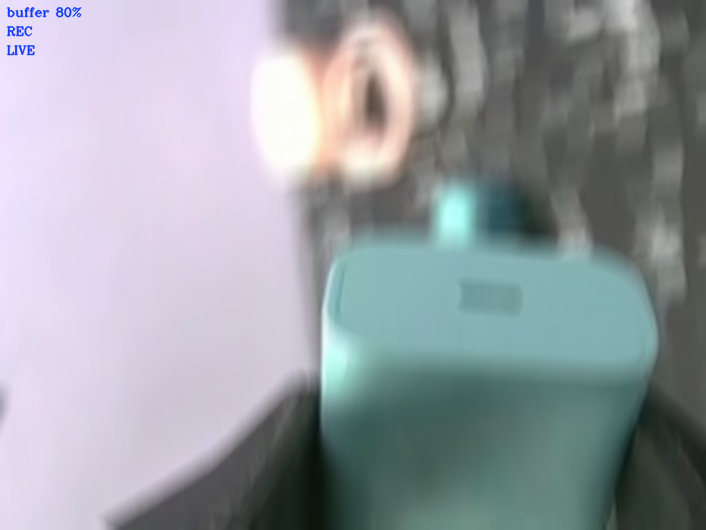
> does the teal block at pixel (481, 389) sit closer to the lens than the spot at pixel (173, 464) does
Yes.
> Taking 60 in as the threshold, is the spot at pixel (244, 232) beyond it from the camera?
No.
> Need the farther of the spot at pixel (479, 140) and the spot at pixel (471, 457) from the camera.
The spot at pixel (479, 140).
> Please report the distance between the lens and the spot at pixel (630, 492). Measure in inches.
4.8 in.
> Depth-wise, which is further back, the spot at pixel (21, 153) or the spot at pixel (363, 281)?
The spot at pixel (21, 153).
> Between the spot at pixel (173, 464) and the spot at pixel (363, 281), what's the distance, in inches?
30.3 in.
